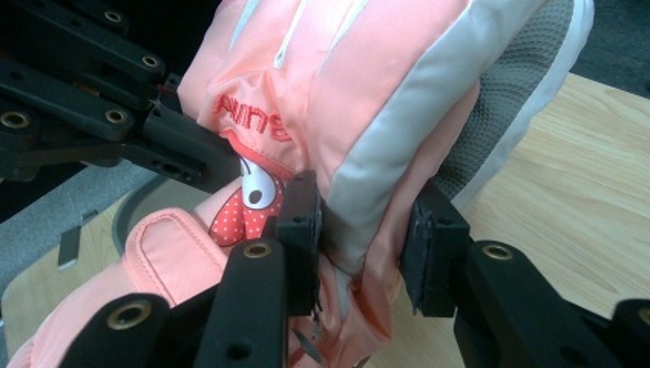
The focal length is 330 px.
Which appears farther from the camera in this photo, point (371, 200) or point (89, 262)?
point (89, 262)

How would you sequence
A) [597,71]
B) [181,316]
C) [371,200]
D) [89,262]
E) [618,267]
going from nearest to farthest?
[181,316], [371,200], [618,267], [89,262], [597,71]

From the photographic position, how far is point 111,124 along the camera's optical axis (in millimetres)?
93

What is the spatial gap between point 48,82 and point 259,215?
2.68 inches

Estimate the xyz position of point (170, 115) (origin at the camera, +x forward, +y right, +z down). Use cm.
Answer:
(10.8, -5.0, -2.2)

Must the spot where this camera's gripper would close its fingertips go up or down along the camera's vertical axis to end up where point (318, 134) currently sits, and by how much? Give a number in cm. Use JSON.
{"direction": "up", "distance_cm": 1.9}

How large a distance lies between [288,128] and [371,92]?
27 mm

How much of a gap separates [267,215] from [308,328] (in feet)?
0.102

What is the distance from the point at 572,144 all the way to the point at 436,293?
1.016 ft

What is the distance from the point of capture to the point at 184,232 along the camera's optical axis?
8.7 centimetres

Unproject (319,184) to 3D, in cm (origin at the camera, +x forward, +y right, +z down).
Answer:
(8.6, -0.1, 0.0)

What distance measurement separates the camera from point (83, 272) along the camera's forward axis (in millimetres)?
344

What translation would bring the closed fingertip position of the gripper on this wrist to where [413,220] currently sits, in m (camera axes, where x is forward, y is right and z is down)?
(-0.026, 0.014, 0.003)

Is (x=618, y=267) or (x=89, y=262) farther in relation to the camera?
(x=89, y=262)

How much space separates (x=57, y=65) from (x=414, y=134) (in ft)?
0.395

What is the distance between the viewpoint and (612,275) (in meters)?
0.239

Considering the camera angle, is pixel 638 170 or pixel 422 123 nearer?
pixel 422 123

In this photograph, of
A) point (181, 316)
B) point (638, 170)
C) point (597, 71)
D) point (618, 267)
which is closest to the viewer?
point (181, 316)

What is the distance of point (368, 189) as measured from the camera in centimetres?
7.7

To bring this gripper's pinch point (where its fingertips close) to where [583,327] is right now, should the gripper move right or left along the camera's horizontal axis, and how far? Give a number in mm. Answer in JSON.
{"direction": "right", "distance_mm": 30}

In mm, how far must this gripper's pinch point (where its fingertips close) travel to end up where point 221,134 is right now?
50

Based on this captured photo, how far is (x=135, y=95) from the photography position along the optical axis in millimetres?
118

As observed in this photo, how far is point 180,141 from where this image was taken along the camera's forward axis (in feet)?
0.352

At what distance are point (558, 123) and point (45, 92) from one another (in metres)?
0.380

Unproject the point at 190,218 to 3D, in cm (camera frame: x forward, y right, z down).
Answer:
(8.9, -3.6, 0.9)

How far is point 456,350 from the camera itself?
235mm

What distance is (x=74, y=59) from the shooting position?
0.366 feet
